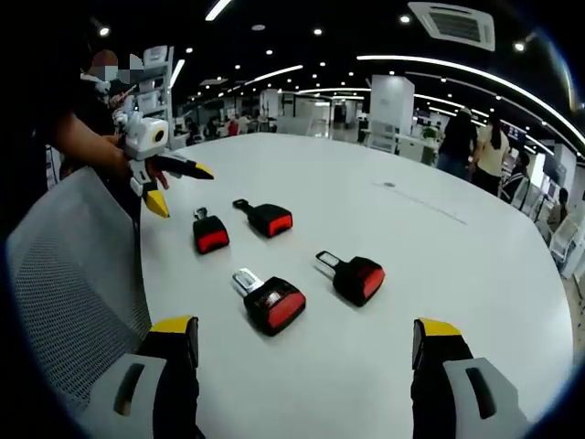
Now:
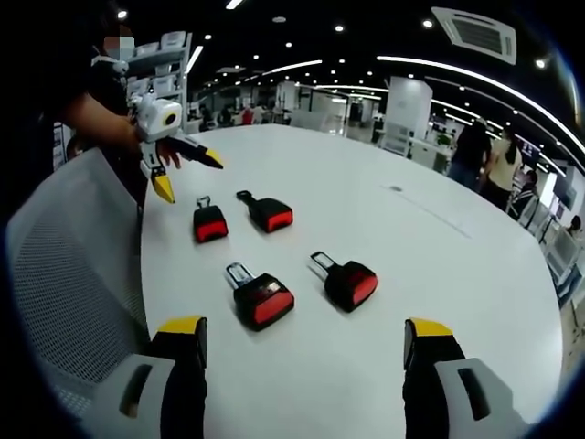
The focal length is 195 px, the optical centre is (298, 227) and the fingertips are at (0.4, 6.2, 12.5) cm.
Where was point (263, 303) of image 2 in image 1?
[275, 306]
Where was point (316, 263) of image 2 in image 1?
[322, 263]
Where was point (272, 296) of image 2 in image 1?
[284, 299]
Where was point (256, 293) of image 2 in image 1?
[267, 297]
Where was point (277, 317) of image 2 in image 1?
[291, 319]
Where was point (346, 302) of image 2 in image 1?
[357, 297]
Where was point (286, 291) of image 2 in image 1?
[297, 292]
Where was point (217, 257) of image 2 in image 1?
[221, 266]
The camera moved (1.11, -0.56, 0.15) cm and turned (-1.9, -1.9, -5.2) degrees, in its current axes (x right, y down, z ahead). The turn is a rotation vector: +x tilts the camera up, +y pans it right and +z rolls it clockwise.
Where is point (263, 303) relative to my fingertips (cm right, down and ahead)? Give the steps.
Match in image 1: (275, 306)
Lens distortion: too large to triangulate
Estimated depth ≈ 16.8 cm
Right of the camera ≈ -3.3 cm
Down from the camera ≈ 7.0 cm
Offset = (right, down, depth) − fingertips = (-3.3, 7.0, 16.8) − (0.4, 6.2, 12.5) = (-3.7, 0.8, 4.3) cm
Between the fingers? no
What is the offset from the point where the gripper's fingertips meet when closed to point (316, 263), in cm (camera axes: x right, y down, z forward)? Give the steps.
Match in image 1: (322, 263)
Lens distortion: small
Corrected for the turn = (322, 263) rotated by (1.9, 1.9, 5.2) degrees = (325, 259)
Parallax in x = 325 − 316 = 9 px, too small to triangulate
Estimated depth ≈ 24.3 cm
Right of the camera = (x − centre x) × depth / focal length = (316 − 298) × 24.3 / 195 = 2.2 cm
Down from the camera = (y − centre y) × depth / focal length = (263 − 227) × 24.3 / 195 = 4.5 cm
Offset = (right, down, depth) − fingertips = (2.2, 4.5, 24.3) − (0.4, 6.2, 12.5) = (1.8, -1.7, 11.8) cm
Between the fingers? no
